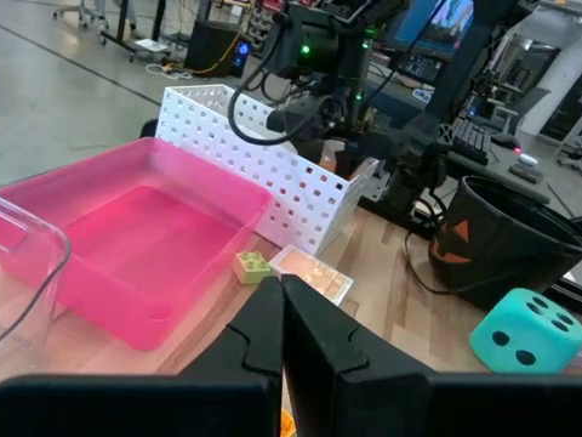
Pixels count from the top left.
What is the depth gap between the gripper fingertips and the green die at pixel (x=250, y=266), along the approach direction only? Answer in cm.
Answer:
approx. 29.3 cm
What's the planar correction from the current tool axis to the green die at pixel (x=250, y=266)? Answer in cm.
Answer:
0.5 cm to the left; 13.7 cm down
